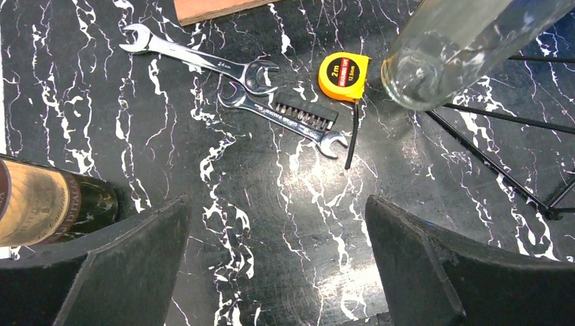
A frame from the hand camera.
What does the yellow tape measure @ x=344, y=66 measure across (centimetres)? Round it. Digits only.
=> 6
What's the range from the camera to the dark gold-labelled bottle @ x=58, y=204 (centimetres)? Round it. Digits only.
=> 25
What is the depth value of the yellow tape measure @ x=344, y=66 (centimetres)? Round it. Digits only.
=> 35
